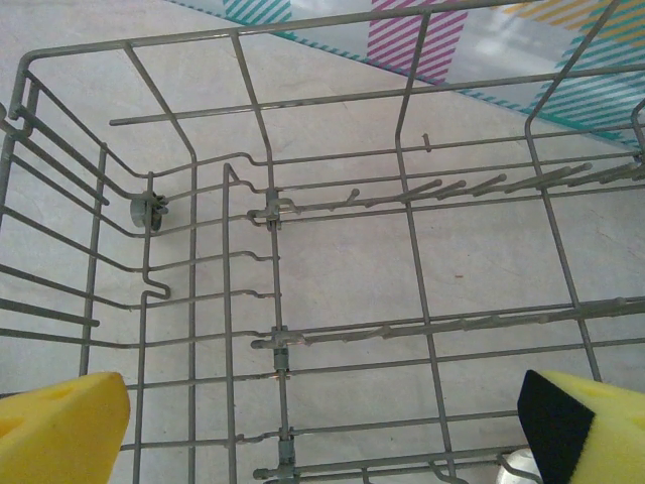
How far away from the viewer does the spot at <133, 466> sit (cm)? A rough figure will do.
about 28 centimeters
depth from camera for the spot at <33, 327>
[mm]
about 338 millimeters
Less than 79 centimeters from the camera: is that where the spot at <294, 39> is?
yep
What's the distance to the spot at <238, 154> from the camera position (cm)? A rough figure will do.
about 37 centimeters
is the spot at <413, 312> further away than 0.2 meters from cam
yep
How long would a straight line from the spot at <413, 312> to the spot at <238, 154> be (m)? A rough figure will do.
about 0.21 meters
